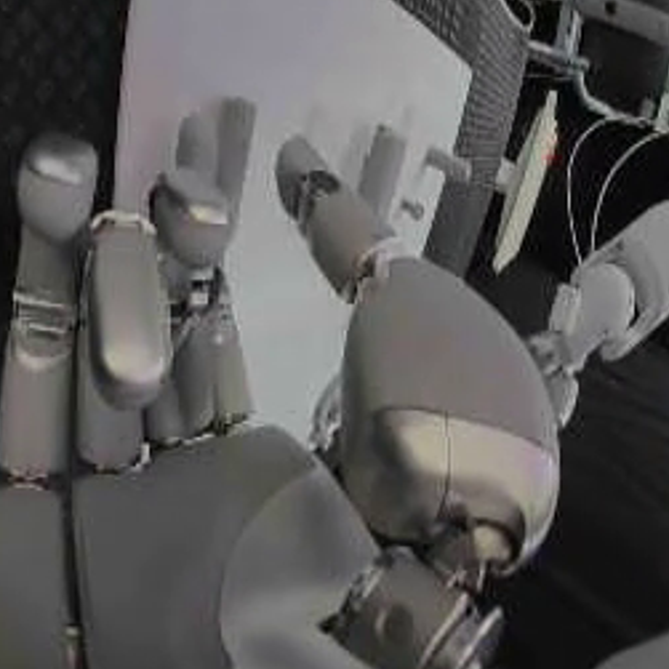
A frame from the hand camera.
the surface at column 73, row 51 z distance from camera (inches) ... 3.1
how much farther the board at column 238, row 38 is than the surface at column 121, row 41 (inches) ... 1.3
the surface at column 6, row 302-to-surface at column 534, row 54 depth gap (inches) ... 34.0
the surface at column 294, row 334 depth value (inches) ... 10.7
the surface at column 401, row 107 depth (inches) ... 9.9
depth reading for the surface at column 286, row 241 (inches) ... 8.3
